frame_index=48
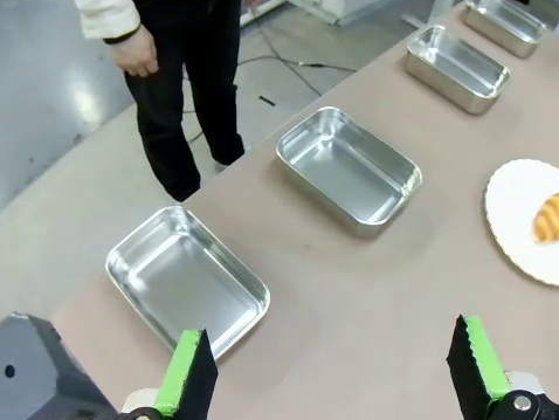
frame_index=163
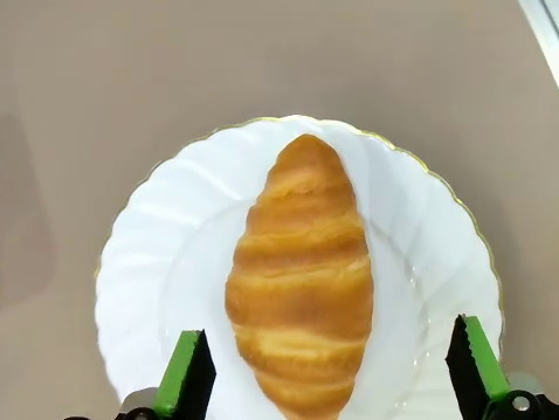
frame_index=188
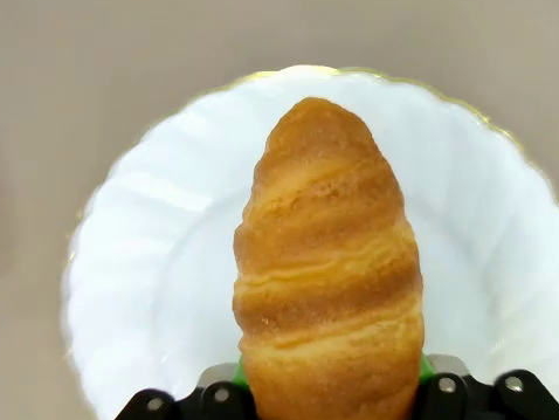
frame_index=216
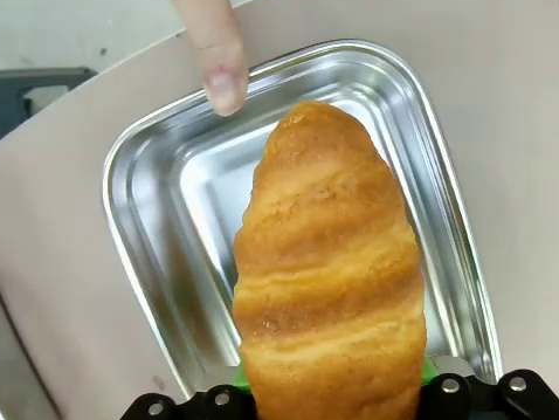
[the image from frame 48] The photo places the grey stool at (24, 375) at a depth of 85.9 cm.
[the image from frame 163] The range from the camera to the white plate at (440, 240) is 19.4 cm.
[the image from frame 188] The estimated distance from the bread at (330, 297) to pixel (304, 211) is 2.2 cm.
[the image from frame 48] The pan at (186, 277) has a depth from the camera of 52.7 cm.
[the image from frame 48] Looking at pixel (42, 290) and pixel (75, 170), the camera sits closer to pixel (42, 290).
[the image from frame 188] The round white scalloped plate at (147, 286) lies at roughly 14.9 cm from the camera.
